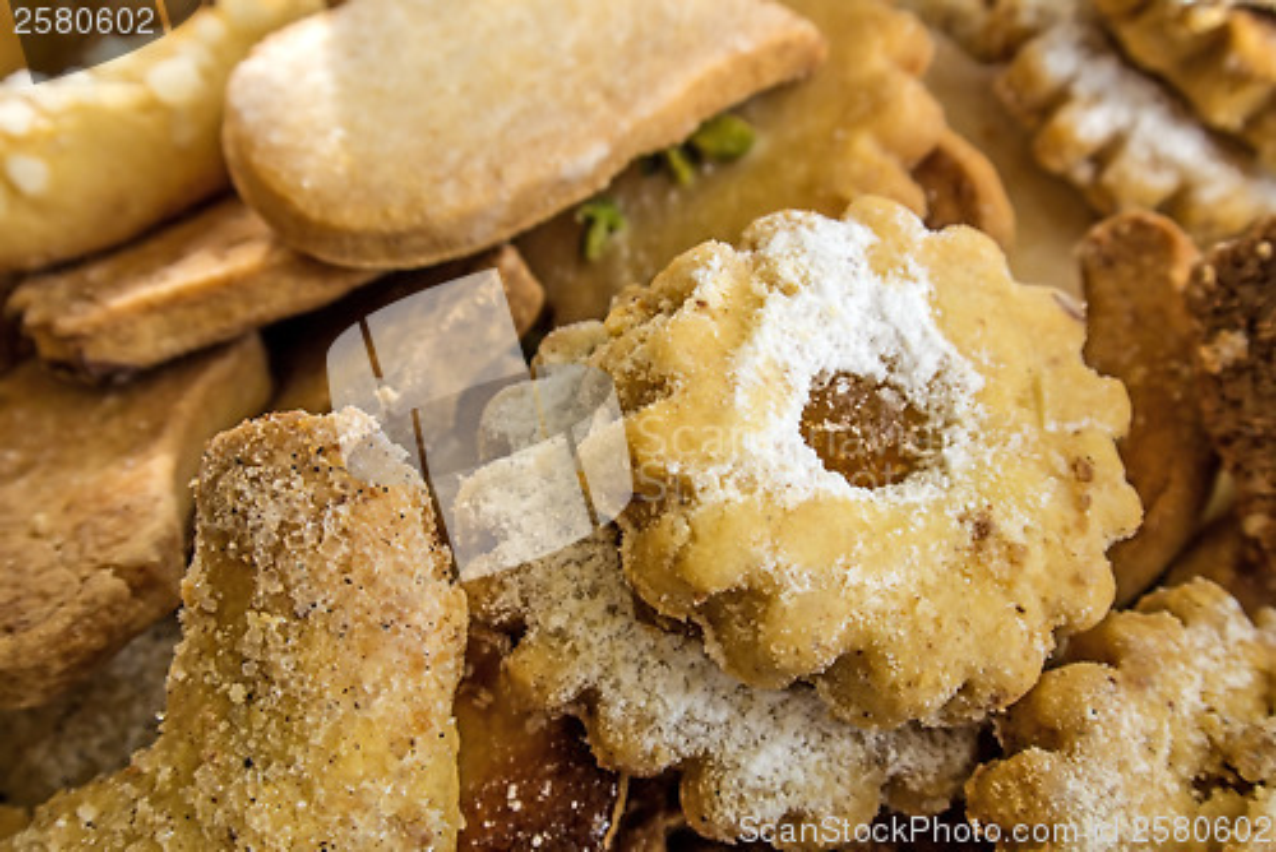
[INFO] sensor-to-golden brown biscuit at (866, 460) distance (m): 0.158
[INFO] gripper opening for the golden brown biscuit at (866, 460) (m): 0.048
